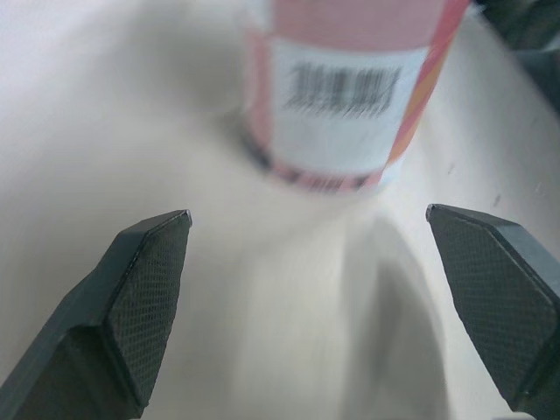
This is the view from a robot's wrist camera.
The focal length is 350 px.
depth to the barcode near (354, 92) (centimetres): 8.6
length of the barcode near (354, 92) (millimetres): 26
